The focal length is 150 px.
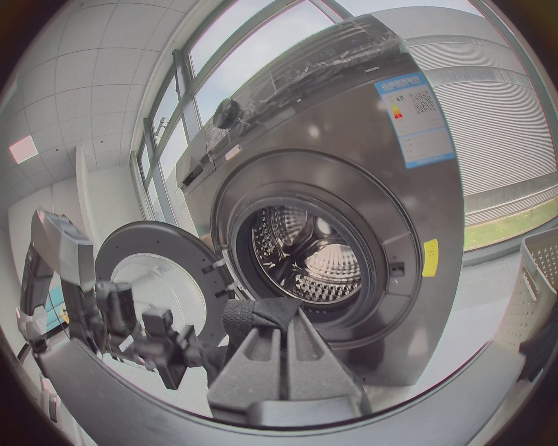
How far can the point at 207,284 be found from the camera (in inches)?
14.16

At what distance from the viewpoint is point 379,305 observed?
0.21 m

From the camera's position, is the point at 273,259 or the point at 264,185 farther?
the point at 273,259

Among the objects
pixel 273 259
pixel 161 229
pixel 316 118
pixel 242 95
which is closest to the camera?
pixel 316 118

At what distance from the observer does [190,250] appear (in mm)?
346

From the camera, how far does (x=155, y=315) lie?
0.13 metres

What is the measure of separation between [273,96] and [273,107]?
0.02m

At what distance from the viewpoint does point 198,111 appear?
4.038 ft

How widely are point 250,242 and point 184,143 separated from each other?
1.80 meters

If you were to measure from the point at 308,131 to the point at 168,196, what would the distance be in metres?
2.81

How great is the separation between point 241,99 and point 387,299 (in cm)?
42.0

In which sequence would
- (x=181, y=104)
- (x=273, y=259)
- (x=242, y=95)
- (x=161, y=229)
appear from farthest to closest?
(x=181, y=104)
(x=273, y=259)
(x=161, y=229)
(x=242, y=95)

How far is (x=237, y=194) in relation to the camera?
30.0cm

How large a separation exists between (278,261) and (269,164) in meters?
0.49

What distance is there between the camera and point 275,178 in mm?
243

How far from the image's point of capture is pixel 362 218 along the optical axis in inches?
7.56

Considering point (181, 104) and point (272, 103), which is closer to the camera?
point (272, 103)

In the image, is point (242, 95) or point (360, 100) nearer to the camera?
point (360, 100)

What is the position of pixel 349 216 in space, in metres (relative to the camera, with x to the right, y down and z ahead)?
(0.098, -0.009, 0.202)

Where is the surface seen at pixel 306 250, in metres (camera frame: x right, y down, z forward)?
(0.105, 0.110, 0.601)

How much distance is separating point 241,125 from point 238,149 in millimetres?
43

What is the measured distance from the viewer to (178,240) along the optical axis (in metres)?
0.34

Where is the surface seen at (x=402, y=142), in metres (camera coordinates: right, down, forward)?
(0.138, -0.091, 0.129)
